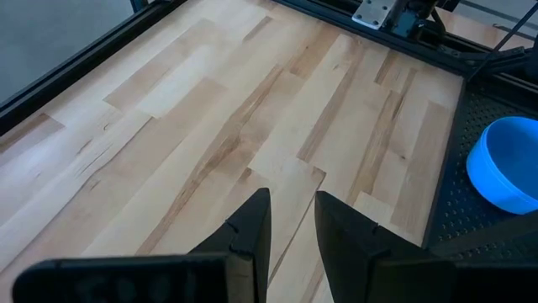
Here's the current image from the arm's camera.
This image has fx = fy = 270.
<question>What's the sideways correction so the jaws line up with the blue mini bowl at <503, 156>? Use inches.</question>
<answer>11.6 right</answer>
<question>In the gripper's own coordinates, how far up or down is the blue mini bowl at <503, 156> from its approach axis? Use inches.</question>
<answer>2.7 down</answer>
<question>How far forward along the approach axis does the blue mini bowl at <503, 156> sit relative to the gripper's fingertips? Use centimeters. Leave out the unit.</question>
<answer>23.8</answer>
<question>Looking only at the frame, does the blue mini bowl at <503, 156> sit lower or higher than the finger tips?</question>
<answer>higher</answer>
